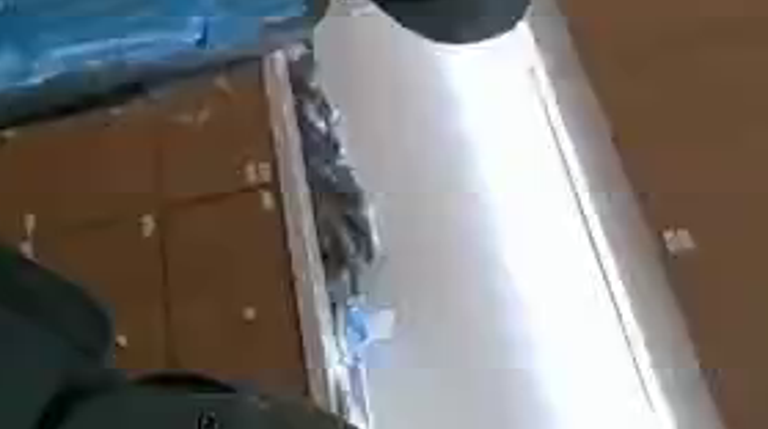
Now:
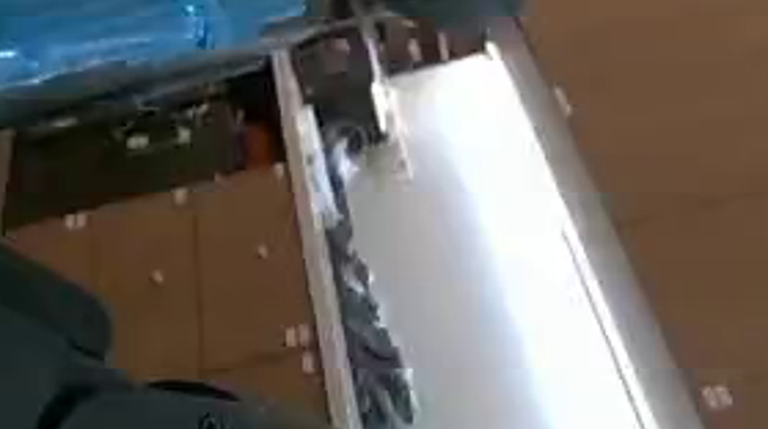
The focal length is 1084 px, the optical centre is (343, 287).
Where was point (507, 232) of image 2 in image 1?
[475, 70]
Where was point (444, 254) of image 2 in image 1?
[410, 92]
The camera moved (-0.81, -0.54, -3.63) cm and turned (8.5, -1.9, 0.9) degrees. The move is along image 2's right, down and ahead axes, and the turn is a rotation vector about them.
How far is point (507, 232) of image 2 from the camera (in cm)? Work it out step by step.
Same point in image 1: (475, 70)
Lens distortion: small
Without the rotation = (475, 70) rotated by (-8.5, 1.9, -0.9) degrees = (507, 231)
Parallax in y = 231 - 232 = -1 px, too small to triangulate
Estimated depth ≈ 295.7 cm
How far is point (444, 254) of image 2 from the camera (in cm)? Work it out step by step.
Same point in image 1: (410, 92)
Lens distortion: small
Without the rotation = (410, 92) rotated by (-8.5, 1.9, -0.9) degrees = (443, 253)
Parallax in x = 443 - 444 = -1 px, too small to triangulate
Estimated depth ≈ 295.9 cm
